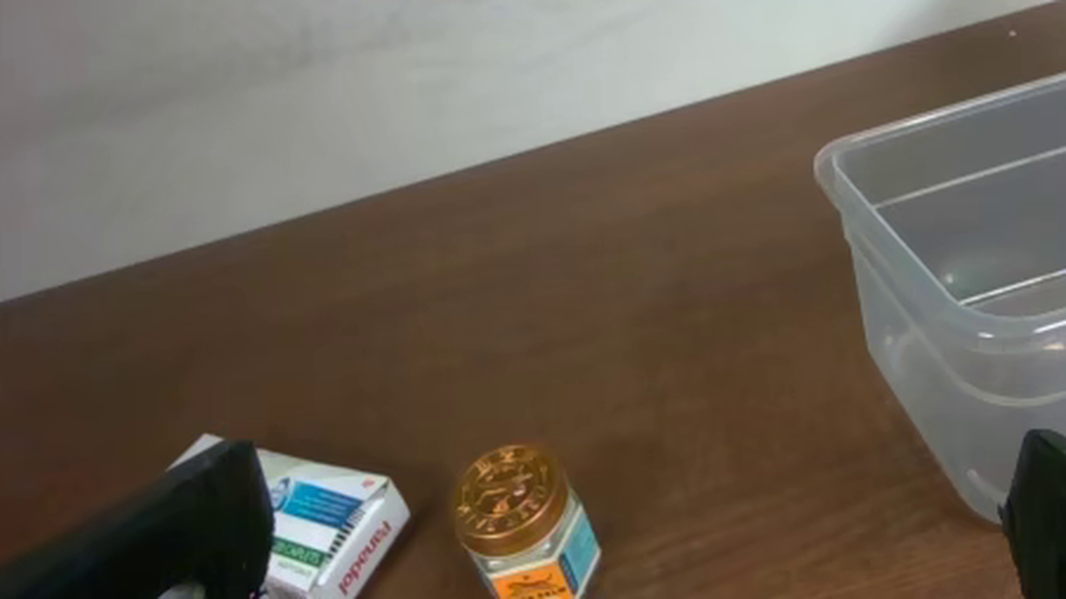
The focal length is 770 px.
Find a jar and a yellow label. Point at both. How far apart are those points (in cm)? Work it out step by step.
Jar: at (527, 534), depth ≈ 25.0 cm
Yellow label: at (536, 590), depth ≈ 26.2 cm
Difference in the image plane ≈ 2.5 cm
Depth difference = 26.2 - 25.0 = 1.2 cm
Total distance = √(difference in the image plane² + depth difference²) = √(2.5² + 1.2²) = 2.8 cm
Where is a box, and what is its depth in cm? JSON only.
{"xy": [338, 505], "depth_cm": 30.2}
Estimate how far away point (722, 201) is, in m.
0.493
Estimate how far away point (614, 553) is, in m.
0.293
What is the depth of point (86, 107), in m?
0.556
